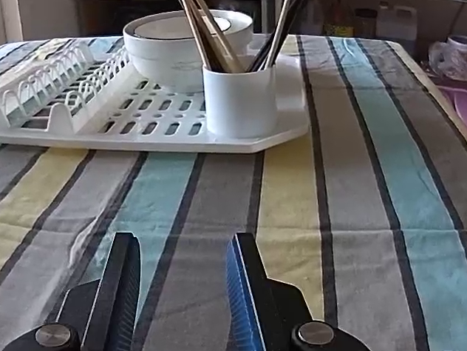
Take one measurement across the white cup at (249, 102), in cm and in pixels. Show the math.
Physical size ≈ 6.4 cm
Edge pixels: (205, 104), (276, 102)
Size in the image = sqrt((276 - 205)^2 + (104 - 102)^2) = 71 px
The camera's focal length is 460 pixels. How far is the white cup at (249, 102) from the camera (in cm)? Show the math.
Distance = focal length * physical size / size in the image = 460 * 6.4 / 71 = 41.5 cm
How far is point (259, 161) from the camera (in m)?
0.390
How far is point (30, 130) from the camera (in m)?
0.450
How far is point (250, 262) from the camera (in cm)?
10.6
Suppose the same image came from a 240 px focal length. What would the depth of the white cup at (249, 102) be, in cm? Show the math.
Distance = focal length * physical size / size in the image = 240 * 6.4 / 71 = 21.6 cm
